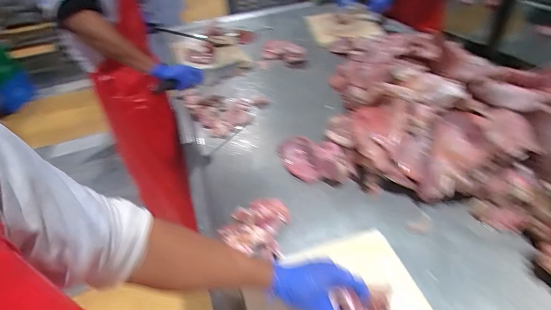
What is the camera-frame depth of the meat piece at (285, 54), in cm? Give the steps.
Edges: (263, 47), (307, 59)
True span across the view ≈ 20.7 cm
Span in pixels = √((307 - 263)² + (59 - 47)²) = 46 px
Focal length ≈ 300 px
Distance from the camera = focal length · true span / span in pixels = 300 · 20.7 / 46 = 135.0 cm
